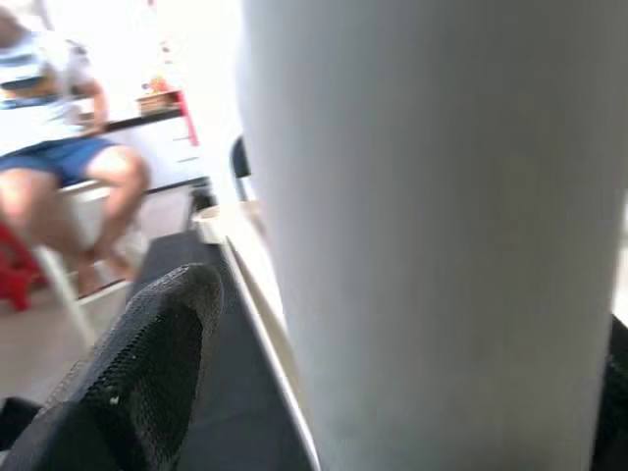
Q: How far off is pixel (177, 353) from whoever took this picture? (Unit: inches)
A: About 2.8 inches
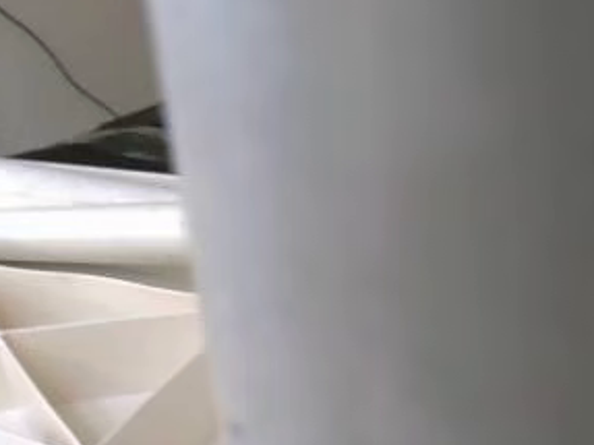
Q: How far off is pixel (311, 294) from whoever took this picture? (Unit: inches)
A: About 2.0 inches
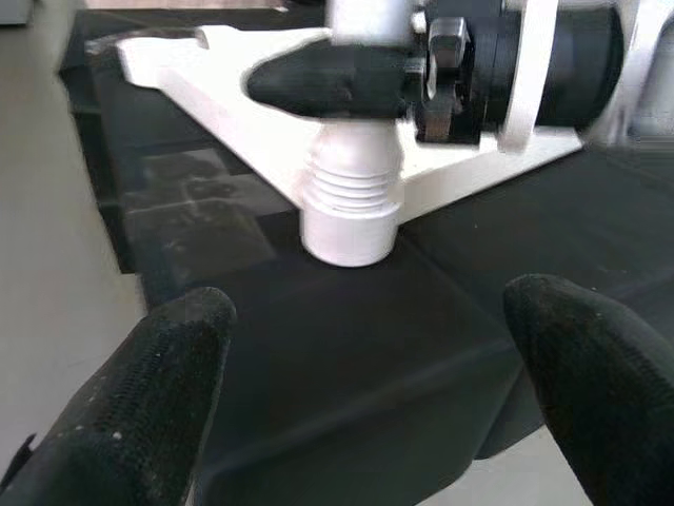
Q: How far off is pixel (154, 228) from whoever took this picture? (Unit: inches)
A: About 9.4 inches
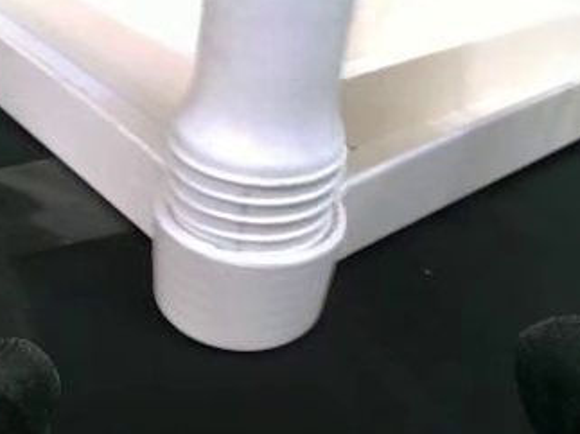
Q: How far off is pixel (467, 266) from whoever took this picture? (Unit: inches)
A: About 9.6 inches
